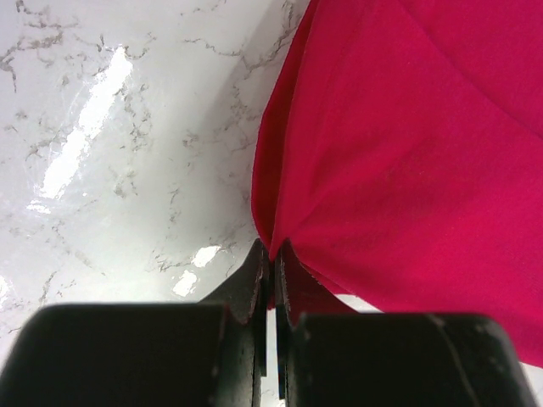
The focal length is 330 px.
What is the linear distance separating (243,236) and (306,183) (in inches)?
1.52

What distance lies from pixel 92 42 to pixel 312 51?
0.257 feet

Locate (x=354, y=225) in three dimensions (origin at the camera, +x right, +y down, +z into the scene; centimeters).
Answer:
(3.7, 1.0, 15.7)

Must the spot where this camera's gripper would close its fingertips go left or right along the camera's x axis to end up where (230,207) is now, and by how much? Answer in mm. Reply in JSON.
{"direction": "left", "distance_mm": 19}

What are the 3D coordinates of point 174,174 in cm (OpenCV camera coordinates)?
(-4.2, -1.3, 13.6)

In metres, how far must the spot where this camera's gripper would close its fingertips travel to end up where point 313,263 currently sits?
0.02

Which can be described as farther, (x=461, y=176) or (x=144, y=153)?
(x=461, y=176)

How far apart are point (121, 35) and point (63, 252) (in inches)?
3.48

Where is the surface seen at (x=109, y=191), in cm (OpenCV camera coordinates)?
(-6.6, -0.5, 13.2)

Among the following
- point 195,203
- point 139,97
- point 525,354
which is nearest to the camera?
point 139,97

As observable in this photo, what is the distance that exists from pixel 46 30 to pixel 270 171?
0.299ft

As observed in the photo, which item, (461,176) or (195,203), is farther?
(461,176)

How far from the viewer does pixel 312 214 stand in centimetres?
15.1

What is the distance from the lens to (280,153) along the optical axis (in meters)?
0.14

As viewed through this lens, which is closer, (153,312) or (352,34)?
(153,312)

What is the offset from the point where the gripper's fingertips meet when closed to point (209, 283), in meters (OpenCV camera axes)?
(-0.031, 0.019, 0.010)

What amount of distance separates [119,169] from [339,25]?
0.336ft

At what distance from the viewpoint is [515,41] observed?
147 millimetres

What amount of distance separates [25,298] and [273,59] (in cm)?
14.3

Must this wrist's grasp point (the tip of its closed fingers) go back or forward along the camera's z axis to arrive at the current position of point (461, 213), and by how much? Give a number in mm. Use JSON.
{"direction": "forward", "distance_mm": 22}

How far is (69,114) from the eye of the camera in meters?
0.12

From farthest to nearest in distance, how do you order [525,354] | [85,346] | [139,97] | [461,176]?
[525,354], [461,176], [139,97], [85,346]

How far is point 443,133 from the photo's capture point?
0.15 metres

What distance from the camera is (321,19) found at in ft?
0.41

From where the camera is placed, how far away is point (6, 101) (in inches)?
4.41

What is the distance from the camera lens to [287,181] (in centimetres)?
13.9

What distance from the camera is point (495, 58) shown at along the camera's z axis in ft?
0.48
